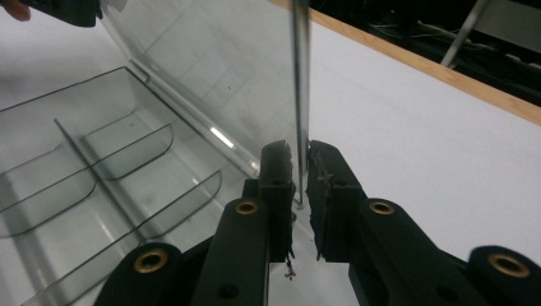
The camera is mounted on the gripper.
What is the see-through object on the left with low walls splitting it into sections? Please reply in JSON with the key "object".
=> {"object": "clear divided tray"}
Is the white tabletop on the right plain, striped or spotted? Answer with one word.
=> Plain
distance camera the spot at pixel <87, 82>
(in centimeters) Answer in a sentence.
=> From where the picture was taken, the spot at pixel <87, 82> is about 19.8 cm away.
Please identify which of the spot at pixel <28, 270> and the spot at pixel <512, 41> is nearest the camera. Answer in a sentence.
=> Of the spot at pixel <28, 270> and the spot at pixel <512, 41>, the lower depth value goes to the spot at pixel <28, 270>.
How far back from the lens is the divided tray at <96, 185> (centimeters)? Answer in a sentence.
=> The depth at the divided tray at <96, 185> is 18.9 cm.
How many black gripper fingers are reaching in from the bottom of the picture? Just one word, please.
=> Two
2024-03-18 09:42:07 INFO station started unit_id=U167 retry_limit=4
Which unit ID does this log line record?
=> The unit ID is U167.
